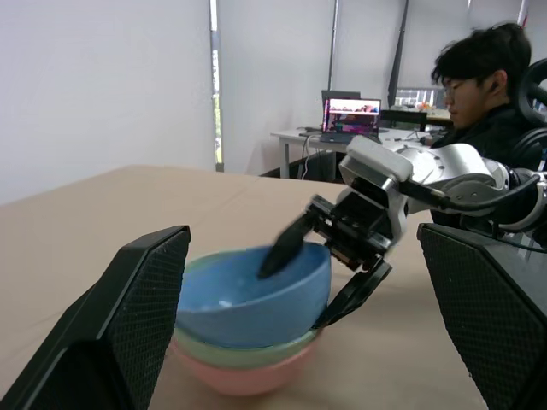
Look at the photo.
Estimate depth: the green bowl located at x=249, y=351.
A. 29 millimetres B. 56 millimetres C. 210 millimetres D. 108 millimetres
C

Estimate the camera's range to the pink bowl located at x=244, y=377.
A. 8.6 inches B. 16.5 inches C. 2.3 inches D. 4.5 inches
A

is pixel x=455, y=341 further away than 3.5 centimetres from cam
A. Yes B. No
A

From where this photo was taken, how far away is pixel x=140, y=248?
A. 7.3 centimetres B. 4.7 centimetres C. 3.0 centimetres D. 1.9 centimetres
A

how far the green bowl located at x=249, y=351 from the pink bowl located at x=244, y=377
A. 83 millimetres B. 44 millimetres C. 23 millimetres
C

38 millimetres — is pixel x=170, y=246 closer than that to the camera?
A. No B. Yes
A

